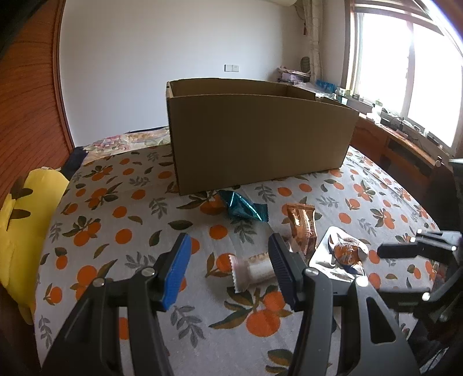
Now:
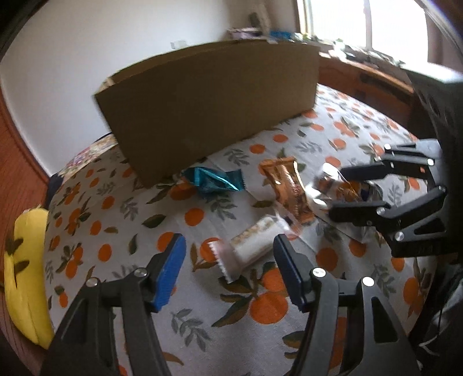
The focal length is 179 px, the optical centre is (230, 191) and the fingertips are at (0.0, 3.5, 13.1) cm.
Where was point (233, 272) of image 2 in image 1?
[241, 285]
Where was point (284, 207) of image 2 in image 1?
[298, 244]
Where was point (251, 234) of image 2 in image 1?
[265, 258]
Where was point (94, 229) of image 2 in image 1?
[117, 212]
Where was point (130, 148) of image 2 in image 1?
[180, 158]
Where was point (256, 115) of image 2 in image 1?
[290, 161]
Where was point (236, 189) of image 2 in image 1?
[260, 219]
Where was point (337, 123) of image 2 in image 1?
[356, 185]
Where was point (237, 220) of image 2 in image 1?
[254, 246]
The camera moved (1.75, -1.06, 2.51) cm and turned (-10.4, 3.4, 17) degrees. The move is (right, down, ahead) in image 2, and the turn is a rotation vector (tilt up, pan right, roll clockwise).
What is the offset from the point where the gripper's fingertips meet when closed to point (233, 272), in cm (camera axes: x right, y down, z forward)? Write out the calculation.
Match in image 1: (241, 285)
Lens distortion: too large to triangulate
Depth by eye ≈ 11.6 cm
Right of the camera ≈ 0.2 cm
Down from the camera ≈ 5.7 cm
From the fingertips = (right, down, depth) - fingertips = (0.2, 5.7, 11.6) - (0.0, 3.5, 13.1) = (0.2, 2.2, -1.5) cm
Would closing now pinch that exact spot? maybe
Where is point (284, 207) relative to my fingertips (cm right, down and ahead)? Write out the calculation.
Match in image 1: (298, 244)
Lens distortion: too large to triangulate
Depth by eye ≈ 14.2 cm
Right of the camera ≈ 4.5 cm
Down from the camera ≈ 1.3 cm
From the fingertips = (right, down, depth) - fingertips = (4.5, 1.3, 14.2) - (0.0, 3.5, 13.1) = (4.5, -2.2, 1.1) cm
Would closing now pinch that exact spot? no
